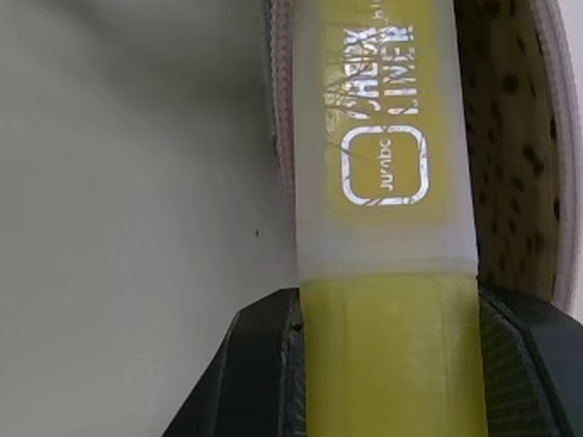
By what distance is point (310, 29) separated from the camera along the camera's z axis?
10.1 cm

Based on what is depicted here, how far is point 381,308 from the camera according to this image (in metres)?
0.09

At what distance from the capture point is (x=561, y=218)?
0.361 ft

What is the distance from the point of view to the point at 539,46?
10.7 centimetres

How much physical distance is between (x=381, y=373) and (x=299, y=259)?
19 mm

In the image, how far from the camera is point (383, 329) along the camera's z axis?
0.09 meters

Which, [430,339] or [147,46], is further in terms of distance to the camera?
[147,46]

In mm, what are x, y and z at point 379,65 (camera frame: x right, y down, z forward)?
(13, -22, 99)

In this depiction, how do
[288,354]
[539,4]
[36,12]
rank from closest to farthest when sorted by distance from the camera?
[288,354], [539,4], [36,12]

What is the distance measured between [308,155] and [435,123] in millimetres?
19

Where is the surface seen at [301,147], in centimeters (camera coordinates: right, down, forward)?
(0.2, -1.0, 9.8)

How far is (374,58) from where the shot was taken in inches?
3.90

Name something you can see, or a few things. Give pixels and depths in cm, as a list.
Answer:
- yellow highlighter [381, 121]: 9.6 cm

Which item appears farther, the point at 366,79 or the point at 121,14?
the point at 121,14

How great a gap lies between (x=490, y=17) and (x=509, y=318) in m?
0.06

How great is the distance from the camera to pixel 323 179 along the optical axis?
95 mm

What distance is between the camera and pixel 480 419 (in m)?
0.09
